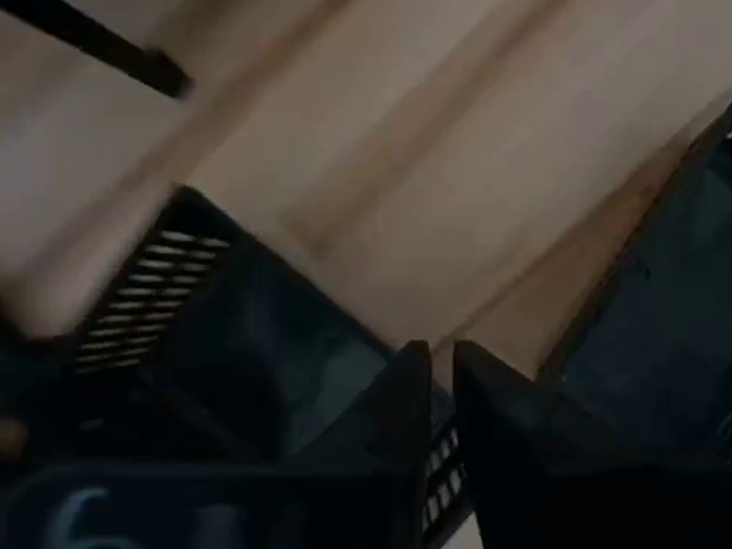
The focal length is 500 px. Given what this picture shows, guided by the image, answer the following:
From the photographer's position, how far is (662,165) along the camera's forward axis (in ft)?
0.68

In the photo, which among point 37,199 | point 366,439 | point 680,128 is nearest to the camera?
point 366,439

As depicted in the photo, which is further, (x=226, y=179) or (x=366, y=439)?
(x=226, y=179)

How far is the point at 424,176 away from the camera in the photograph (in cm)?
21.7

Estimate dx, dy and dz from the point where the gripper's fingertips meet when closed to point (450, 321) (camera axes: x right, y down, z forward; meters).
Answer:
(0.021, 0.001, 0.115)

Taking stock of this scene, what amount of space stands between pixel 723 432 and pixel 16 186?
1.125ft

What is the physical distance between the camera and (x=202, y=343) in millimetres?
234

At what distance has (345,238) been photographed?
0.736 ft

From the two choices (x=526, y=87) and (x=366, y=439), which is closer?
(x=366, y=439)

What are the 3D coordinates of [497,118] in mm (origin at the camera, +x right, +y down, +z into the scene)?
(58, -68, 211)

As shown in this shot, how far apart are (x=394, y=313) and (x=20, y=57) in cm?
20.3

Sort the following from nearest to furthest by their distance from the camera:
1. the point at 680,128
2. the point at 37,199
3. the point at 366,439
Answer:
the point at 366,439, the point at 680,128, the point at 37,199

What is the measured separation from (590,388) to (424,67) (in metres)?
0.16

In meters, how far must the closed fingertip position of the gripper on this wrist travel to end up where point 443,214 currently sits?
0.12

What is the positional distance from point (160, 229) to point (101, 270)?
77mm

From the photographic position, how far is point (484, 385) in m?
0.08

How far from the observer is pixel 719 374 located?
0.684 ft

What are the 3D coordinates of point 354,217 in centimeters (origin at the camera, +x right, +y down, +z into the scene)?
(-0.5, -2.6, 22.3)

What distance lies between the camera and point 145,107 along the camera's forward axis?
0.745 ft

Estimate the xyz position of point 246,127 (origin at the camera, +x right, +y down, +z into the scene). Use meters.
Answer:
(-0.053, -0.065, 0.223)

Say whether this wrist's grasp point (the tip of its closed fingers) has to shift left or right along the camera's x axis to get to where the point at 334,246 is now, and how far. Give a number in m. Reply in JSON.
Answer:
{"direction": "left", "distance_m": 0.031}

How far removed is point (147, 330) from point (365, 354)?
9.7 cm

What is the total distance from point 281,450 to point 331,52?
0.18m

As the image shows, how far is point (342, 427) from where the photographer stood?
0.218ft

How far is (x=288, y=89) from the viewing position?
0.22m

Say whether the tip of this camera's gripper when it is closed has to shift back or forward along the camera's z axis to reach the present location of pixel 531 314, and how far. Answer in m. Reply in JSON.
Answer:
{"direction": "forward", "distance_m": 0.110}

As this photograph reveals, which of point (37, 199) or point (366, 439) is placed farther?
point (37, 199)
